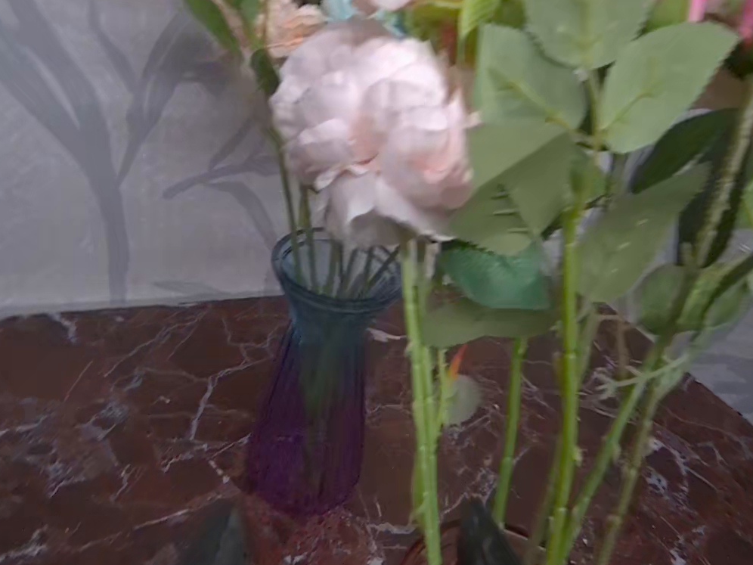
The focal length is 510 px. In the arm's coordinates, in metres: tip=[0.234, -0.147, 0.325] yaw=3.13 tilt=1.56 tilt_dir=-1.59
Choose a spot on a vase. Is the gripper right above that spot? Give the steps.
Vase: pixel (303, 456)
Where the gripper would land: below the picture
Gap right in the picture ≈ 0.014 m
Gap up in the picture ≈ 0.235 m
Picture right, in the arm's axes = (cos(yaw), sin(yaw)) = (cos(3.13), sin(3.13)) = (-1.000, 0.012)
Picture up, in the arm's axes = (-sin(yaw), cos(yaw)) = (-0.012, -1.000)
Move = gap right × picture right + gap up × picture up = 0.014 × (-1.000, 0.012) + 0.235 × (-0.012, -1.000) = (-0.017, -0.235) m
New position = tip + move = (0.234, -0.147) + (-0.017, -0.235) = (0.217, -0.382) m
Length of the move = √((-0.017)² + (-0.235)²) = 0.236 m
Lined up (within 0.02 m)? 0.236 ≥ 0.02, so no
